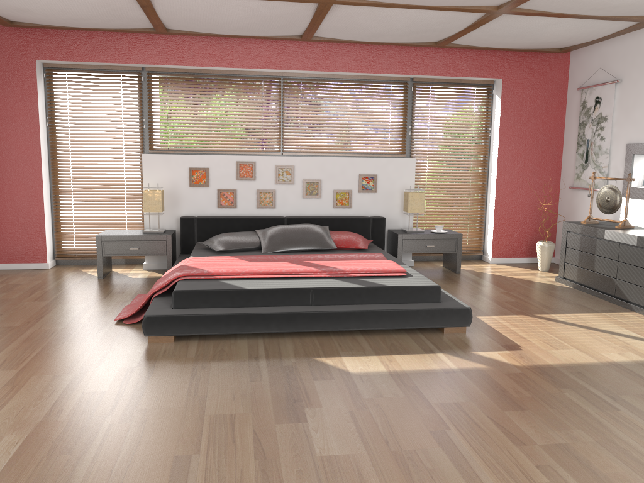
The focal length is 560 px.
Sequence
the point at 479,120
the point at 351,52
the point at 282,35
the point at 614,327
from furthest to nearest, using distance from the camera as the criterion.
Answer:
the point at 479,120
the point at 351,52
the point at 282,35
the point at 614,327

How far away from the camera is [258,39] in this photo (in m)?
5.79

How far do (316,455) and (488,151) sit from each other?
5.09 metres

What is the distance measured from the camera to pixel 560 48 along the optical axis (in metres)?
5.97

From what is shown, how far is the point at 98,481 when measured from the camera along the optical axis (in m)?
2.04

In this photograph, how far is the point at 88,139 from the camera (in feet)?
19.3

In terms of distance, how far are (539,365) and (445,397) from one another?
2.66 ft

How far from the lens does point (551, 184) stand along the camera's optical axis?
652 centimetres

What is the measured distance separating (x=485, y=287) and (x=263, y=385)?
3040mm

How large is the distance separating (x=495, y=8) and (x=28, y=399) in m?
4.18

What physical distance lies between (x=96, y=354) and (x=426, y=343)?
2056 millimetres

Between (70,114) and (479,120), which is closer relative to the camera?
(70,114)

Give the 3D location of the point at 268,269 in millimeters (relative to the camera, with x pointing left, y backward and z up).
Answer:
(395, -4144, -208)

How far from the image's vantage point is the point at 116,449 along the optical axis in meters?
2.26

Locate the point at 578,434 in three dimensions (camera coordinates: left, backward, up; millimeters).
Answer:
(-1125, -2443, -847)

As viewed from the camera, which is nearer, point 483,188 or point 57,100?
point 57,100

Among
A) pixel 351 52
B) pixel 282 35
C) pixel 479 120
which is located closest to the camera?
pixel 282 35

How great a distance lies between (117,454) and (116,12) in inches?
147

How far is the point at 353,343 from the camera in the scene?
3606 mm

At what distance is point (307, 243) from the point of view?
5232 millimetres

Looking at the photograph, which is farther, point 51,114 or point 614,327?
point 51,114

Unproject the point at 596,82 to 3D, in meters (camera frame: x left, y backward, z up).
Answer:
(-2.89, -5.86, 1.68)

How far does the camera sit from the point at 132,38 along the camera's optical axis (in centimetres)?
561
